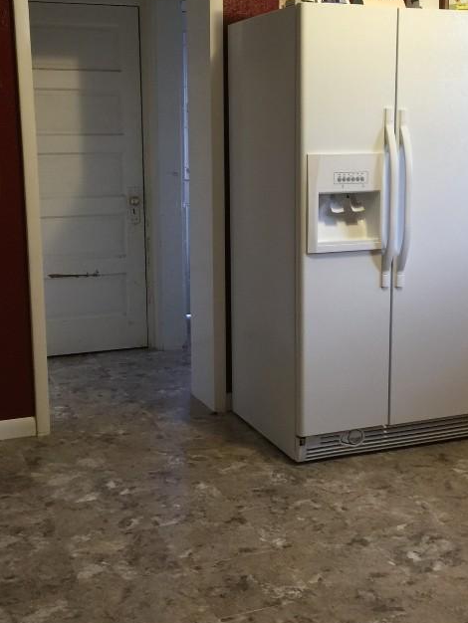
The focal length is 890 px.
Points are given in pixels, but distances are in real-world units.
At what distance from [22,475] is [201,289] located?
1220 mm

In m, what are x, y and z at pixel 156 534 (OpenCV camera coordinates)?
(-0.26, 0.74, 2.97)

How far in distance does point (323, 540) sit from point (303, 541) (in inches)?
2.6

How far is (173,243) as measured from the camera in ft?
17.4

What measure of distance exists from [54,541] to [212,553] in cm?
53

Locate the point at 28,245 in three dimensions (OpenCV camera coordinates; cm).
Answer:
(-86, -28, 374)

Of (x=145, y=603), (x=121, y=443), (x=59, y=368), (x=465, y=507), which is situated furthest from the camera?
(x=59, y=368)

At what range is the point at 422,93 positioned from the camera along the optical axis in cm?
342

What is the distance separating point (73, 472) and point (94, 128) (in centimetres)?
233

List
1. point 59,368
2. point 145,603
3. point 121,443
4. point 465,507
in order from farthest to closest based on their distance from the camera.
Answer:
point 59,368, point 121,443, point 465,507, point 145,603

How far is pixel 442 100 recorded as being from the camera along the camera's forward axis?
346cm

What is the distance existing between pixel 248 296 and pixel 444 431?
1023 mm

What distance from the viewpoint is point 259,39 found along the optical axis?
11.6 feet

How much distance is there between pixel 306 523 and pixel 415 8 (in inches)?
79.6

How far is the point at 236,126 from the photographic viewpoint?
152 inches

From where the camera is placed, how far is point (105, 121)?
5.14 meters

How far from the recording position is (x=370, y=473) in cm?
345

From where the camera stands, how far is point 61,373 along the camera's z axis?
4877 millimetres

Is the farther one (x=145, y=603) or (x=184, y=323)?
(x=184, y=323)

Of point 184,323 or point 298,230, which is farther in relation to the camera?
point 184,323

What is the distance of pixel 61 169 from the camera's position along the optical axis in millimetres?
5094

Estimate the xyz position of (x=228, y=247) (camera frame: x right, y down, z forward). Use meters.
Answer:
(-0.02, -0.29, 4.07)

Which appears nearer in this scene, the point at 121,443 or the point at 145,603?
the point at 145,603
